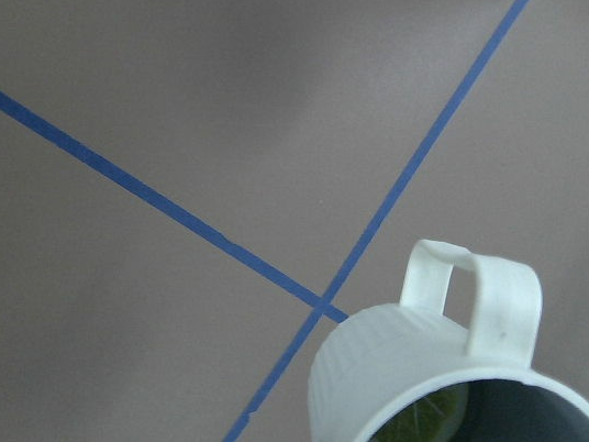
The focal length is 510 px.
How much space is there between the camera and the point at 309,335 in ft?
1.38

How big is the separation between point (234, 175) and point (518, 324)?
0.26 metres

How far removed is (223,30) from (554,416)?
30.4cm

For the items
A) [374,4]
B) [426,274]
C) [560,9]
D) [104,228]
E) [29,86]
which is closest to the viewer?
[426,274]

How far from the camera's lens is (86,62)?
1.096 feet

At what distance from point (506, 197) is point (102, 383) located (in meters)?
0.36

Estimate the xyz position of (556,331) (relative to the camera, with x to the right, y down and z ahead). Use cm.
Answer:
(25.4, 10.7, 50.0)

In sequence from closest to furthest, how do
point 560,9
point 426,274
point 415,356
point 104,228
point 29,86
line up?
point 415,356
point 426,274
point 29,86
point 104,228
point 560,9

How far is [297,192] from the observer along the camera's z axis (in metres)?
0.40

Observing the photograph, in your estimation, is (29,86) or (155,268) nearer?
(29,86)

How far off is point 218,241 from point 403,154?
0.542ft

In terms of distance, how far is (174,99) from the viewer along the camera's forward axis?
35.5 cm

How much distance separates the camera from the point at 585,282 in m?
0.50

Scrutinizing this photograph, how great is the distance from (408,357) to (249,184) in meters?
0.25

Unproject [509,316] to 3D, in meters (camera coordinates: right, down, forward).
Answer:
(0.061, 0.027, 0.147)

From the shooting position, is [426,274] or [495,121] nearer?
[426,274]

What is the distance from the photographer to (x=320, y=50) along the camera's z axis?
1.245ft

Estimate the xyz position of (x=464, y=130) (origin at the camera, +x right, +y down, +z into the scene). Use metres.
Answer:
(0.142, -0.076, 0.429)

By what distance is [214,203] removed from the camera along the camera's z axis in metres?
0.38

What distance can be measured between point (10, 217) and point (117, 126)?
0.09 m

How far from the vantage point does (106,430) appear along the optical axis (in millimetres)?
383

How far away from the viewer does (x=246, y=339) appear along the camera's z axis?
404mm

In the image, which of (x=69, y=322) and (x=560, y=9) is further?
(x=560, y=9)
